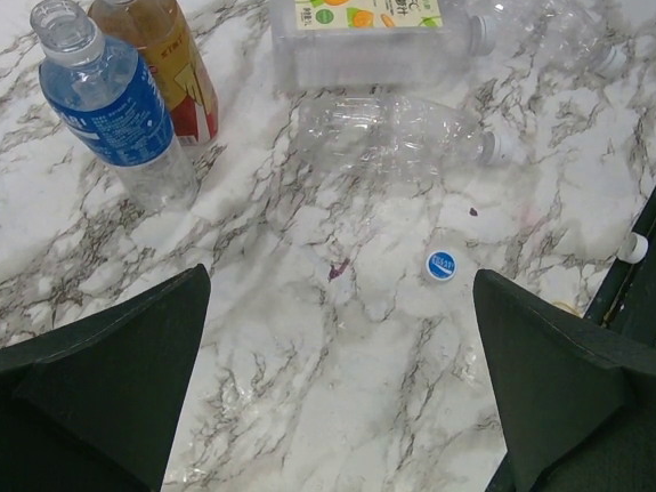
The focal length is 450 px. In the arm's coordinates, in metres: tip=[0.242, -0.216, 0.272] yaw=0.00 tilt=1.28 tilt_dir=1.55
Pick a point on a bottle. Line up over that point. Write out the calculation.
Bottle: pixel (97, 83)
Where the gripper would land: (330, 364)
Gap right in the image ≈ -0.145 m
Gap up in the image ≈ 0.140 m
Image right, in the arm's axes = (cos(yaw), sin(yaw)) = (cos(0.00), sin(0.00)) = (1.000, 0.000)
Image up, in the arm's axes = (-sin(yaw), cos(yaw)) = (0.000, 1.000)
Move = gap right × image right + gap up × image up = -0.145 × (1.000, 0.000) + 0.140 × (0.000, 1.000) = (-0.145, 0.140) m
Goal = tip + move = (0.242, -0.216) + (-0.145, 0.140) = (0.097, -0.076) m
Length of the move = √((-0.145)² + 0.140²) = 0.202 m
Lined up before moving (within 0.02 m)? 0.202 ≥ 0.02, so no
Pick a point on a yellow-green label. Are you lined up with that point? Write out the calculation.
Yellow-green label: pixel (335, 6)
Where the gripper would land: (330, 364)
Gap right in the image ≈ -0.005 m
Gap up in the image ≈ 0.311 m
Image right, in the arm's axes = (cos(yaw), sin(yaw)) = (cos(0.00), sin(0.00)) = (1.000, 0.000)
Image up, in the arm's axes = (-sin(yaw), cos(yaw)) = (0.000, 1.000)
Move = gap right × image right + gap up × image up = -0.005 × (1.000, 0.000) + 0.311 × (0.000, 1.000) = (-0.005, 0.311) m
Goal = tip + move = (0.242, -0.216) + (-0.005, 0.311) = (0.237, 0.095) m
Length of the move = √((-0.005)² + 0.311²) = 0.311 m
Lined up (within 0.02 m)? 0.311 ≥ 0.02, so no
